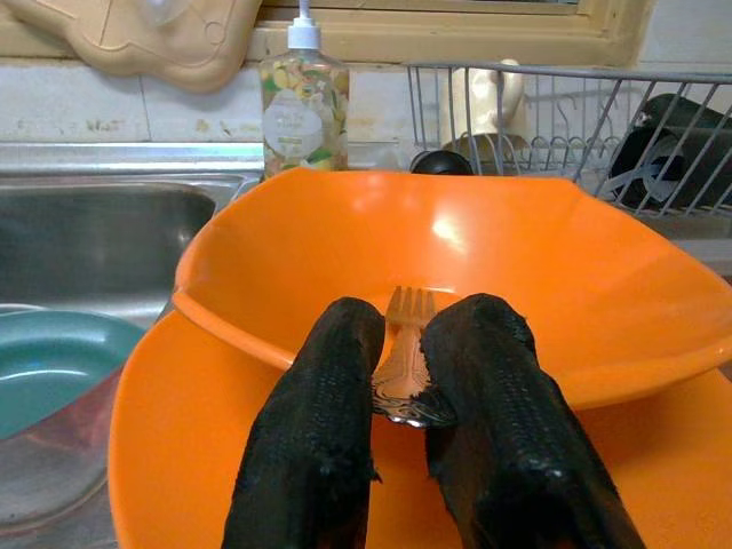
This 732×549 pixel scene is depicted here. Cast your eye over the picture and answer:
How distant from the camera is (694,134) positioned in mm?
328

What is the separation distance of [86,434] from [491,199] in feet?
0.70

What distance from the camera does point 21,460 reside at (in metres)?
0.15

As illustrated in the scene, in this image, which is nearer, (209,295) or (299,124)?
(209,295)

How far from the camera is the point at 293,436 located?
0.200 feet

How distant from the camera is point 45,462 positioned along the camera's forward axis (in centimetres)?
15.2

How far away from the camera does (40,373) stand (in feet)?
1.18

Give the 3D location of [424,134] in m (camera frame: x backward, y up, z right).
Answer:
(-0.544, 0.161, 0.069)

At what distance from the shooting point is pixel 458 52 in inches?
20.94

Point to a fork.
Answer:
(402, 343)

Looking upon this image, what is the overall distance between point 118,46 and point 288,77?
21.1 centimetres

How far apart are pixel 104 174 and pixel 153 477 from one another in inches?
17.80

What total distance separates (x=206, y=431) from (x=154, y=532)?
38 millimetres

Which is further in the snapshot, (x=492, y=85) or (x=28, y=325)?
(x=492, y=85)

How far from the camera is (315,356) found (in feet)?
0.25

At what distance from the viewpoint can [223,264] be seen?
6.91 inches

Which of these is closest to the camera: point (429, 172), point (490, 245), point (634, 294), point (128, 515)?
point (128, 515)

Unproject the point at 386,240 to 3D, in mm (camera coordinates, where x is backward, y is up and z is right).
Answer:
(-253, 16, 11)
